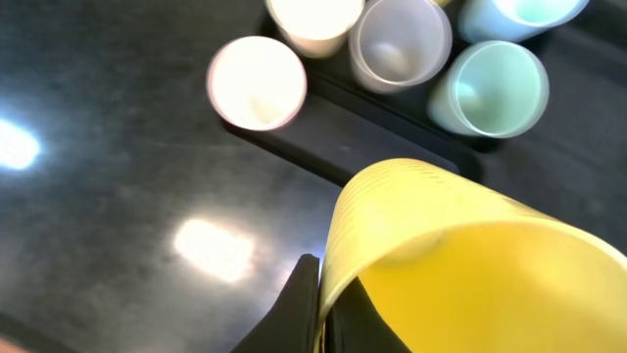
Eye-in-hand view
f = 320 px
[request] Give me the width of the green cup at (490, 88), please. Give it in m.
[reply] Somewhere near 0.085 metres.
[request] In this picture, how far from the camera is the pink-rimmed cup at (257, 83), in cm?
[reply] Depth: 29.1 centimetres.
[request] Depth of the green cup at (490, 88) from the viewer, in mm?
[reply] Close to 302 millimetres.
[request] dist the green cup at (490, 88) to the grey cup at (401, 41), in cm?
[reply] I'd say 9.6 centimetres.
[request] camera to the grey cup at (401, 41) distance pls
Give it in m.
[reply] Close to 0.307 metres.
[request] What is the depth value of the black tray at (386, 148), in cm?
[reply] I'd say 35.1 centimetres.
